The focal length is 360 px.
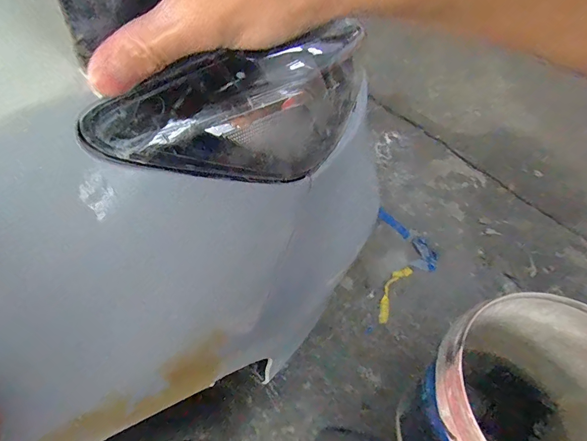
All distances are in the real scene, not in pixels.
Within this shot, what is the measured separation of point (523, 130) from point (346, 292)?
88.0 cm

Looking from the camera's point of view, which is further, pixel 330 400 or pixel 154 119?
pixel 330 400

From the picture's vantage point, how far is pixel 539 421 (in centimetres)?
65.0

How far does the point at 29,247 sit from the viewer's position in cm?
18.5

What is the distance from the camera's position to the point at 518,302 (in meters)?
0.598

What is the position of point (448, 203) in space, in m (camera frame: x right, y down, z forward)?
(0.476, -0.051, 1.141)

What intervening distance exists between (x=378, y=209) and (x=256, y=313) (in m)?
0.473

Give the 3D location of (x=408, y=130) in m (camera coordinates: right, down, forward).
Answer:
(0.405, -0.316, 1.304)

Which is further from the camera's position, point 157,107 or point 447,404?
point 447,404

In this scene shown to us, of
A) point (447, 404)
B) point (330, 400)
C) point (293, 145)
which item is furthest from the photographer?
point (330, 400)

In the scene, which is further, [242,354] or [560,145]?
[560,145]

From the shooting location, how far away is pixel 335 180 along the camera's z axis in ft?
3.507

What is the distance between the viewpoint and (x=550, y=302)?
1.902ft

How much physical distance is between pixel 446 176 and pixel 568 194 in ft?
1.366

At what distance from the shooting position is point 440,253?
101.9 cm

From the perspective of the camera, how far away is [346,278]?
37.49 inches

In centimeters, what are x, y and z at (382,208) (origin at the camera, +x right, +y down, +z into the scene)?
(26.1, -3.6, 107.5)

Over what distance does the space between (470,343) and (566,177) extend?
2.740 ft

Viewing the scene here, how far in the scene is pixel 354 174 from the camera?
106.7 cm

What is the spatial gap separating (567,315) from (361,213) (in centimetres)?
55.2

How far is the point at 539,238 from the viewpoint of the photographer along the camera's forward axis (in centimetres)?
107.0

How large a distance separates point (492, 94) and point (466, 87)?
81mm

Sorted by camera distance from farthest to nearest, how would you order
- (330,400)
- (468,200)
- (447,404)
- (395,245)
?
(468,200) > (395,245) > (330,400) > (447,404)
